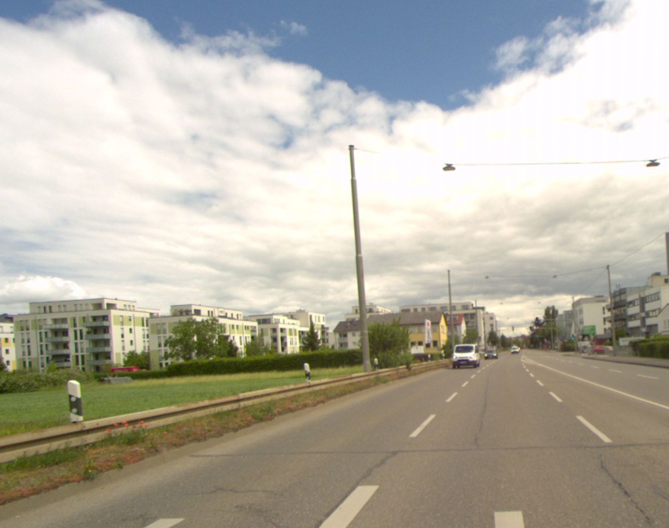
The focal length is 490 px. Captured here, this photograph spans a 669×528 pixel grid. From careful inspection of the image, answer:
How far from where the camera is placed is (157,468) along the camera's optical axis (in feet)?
24.9

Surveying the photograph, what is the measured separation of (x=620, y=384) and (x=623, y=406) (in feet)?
22.9

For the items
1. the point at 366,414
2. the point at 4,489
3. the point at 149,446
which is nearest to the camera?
the point at 4,489

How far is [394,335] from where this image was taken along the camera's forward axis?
25.8 meters

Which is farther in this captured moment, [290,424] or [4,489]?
[290,424]

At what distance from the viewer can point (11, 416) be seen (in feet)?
117

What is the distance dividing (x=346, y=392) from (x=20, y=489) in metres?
10.7

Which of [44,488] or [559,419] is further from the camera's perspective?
[559,419]

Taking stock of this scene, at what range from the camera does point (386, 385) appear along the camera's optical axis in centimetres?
2104

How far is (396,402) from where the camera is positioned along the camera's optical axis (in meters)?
15.0

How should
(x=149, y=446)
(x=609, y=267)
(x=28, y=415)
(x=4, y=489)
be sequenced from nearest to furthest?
1. (x=4, y=489)
2. (x=149, y=446)
3. (x=28, y=415)
4. (x=609, y=267)

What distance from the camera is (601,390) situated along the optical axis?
14992 millimetres

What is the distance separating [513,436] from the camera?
26.8 ft

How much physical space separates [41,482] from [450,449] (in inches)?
205

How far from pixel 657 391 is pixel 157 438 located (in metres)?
14.4

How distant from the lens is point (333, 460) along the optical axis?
7551 mm

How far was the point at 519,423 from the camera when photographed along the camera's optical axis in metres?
9.54

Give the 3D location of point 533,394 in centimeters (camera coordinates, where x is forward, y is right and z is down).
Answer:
(1525, 668, 432)

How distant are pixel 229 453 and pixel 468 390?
37.7 ft

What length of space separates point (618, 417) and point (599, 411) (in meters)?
0.94

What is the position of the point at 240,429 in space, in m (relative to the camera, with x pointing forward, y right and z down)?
(10.00, -1.69, 3.21)

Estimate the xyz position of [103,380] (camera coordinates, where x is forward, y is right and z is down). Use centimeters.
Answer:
(8079, -3107, 1730)

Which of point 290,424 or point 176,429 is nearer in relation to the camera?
point 176,429
